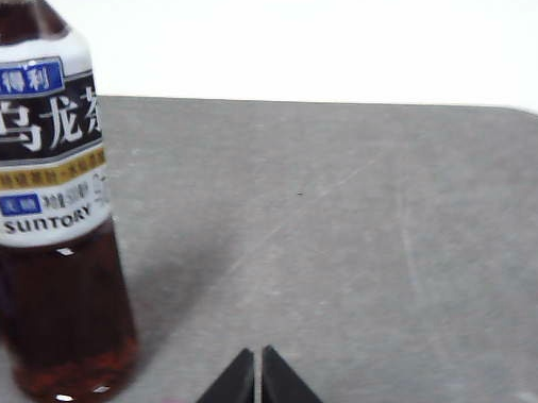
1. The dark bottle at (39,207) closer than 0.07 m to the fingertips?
no
